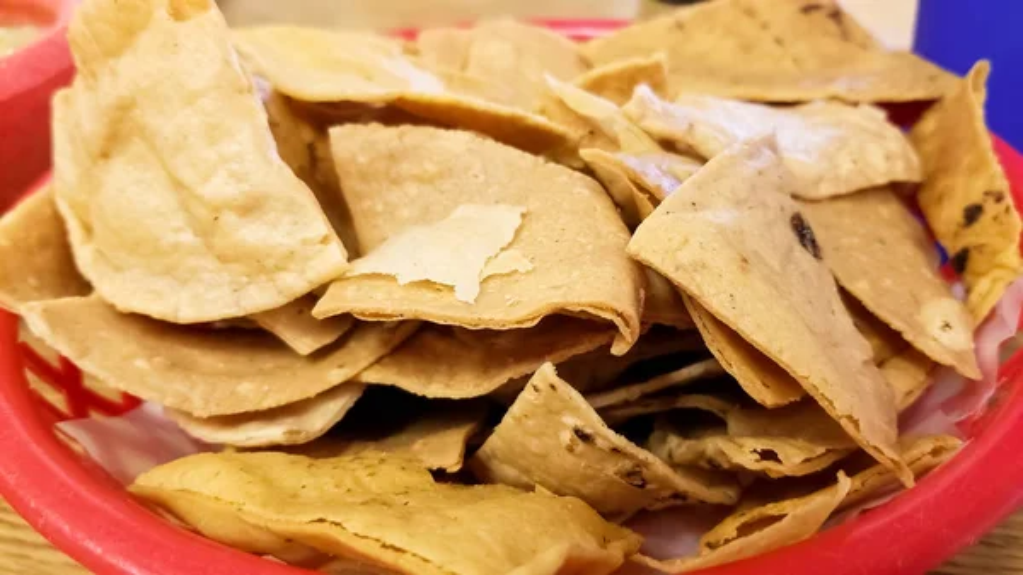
**what is distance of the tortilla chip at column 202, row 359 to the camera
[m] Just the number.**
0.323

**Find the distance between the spot at column 241, row 342 and the camera. [m] Just the number.**
0.330

**In this picture, how far from the camera is the spot at column 590, row 222, in m? Just the number.**
0.308

**How much distance separates the camera from the spot at column 268, row 272, in m? Just the number.**
0.310

**Looking at this photo, what's the depth of the spot at column 839, row 241, in m? Just the number.**
0.340

